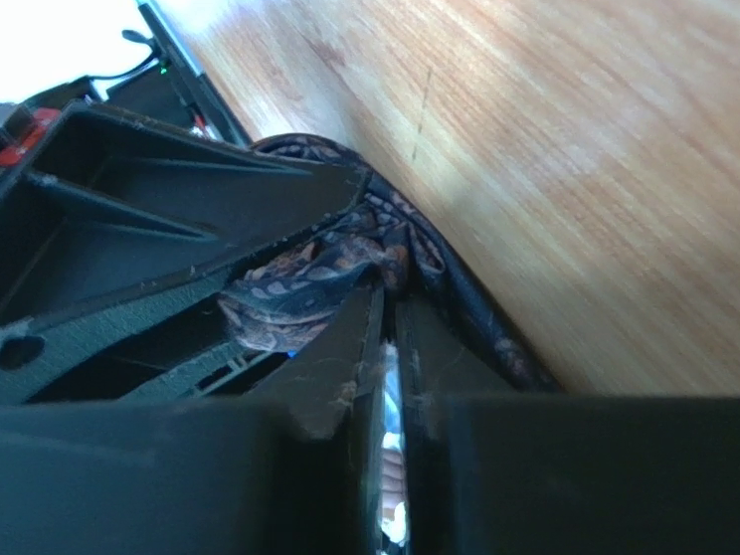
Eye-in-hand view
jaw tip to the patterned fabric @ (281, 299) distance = 26 millimeters
